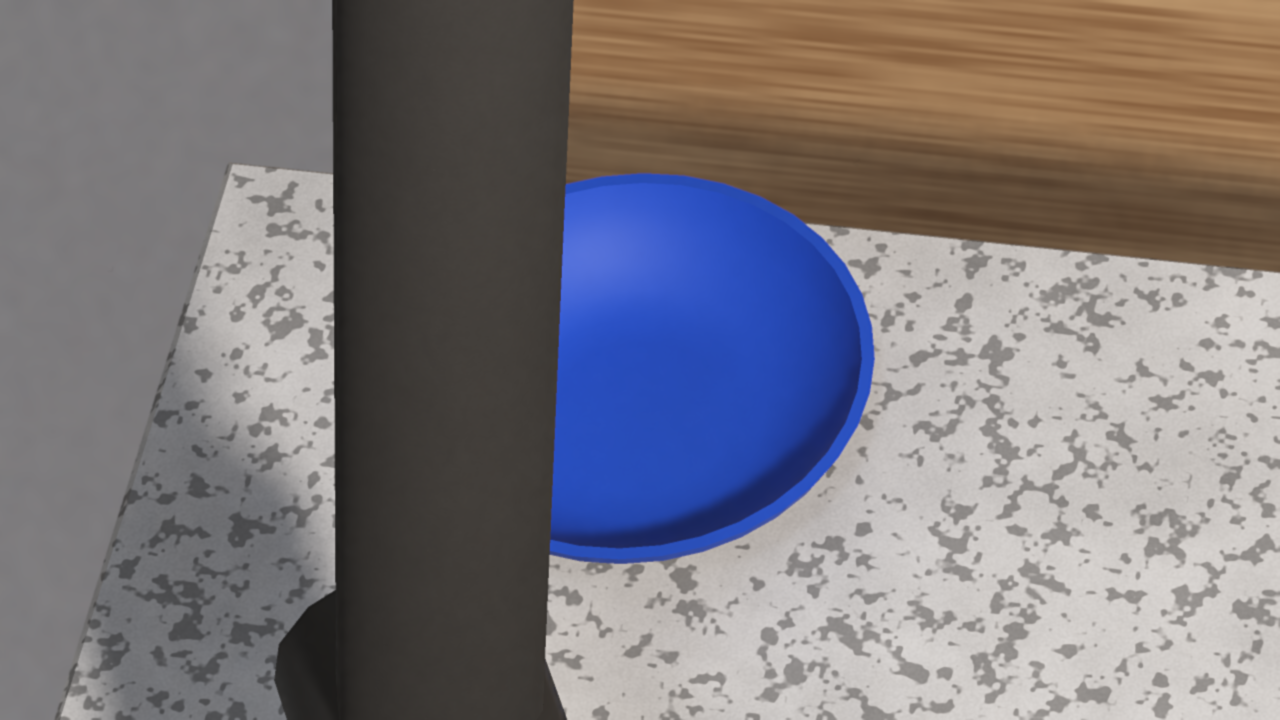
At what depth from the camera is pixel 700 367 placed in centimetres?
130.5

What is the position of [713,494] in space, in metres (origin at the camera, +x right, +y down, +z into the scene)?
(0.017, 0.031, 1.282)

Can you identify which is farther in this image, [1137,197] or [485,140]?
[1137,197]

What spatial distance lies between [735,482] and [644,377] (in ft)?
0.13

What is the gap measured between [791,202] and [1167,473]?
0.45m

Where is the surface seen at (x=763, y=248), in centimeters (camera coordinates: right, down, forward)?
(2.9, -2.6, 130.8)

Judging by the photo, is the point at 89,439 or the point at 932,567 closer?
the point at 932,567

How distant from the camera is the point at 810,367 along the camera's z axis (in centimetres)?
129.5

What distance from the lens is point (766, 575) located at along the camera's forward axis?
1.27 meters

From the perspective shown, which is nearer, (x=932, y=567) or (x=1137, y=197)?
(x=932, y=567)

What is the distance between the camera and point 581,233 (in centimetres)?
131.7

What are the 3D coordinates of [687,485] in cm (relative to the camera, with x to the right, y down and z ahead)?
(1.1, 2.9, 128.4)

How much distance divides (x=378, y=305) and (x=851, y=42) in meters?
0.71

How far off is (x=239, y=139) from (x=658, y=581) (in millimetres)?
1095

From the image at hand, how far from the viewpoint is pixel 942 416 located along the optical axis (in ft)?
4.25

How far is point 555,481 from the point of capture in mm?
1288

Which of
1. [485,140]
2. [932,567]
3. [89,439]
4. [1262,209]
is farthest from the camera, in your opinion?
[89,439]

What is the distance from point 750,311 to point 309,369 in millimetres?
107

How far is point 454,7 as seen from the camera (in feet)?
2.92

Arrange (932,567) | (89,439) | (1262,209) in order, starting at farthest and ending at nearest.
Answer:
(89,439) > (1262,209) > (932,567)

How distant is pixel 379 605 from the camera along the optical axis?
1.02m

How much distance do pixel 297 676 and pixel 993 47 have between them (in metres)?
0.61

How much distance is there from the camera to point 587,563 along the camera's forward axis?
4.192ft
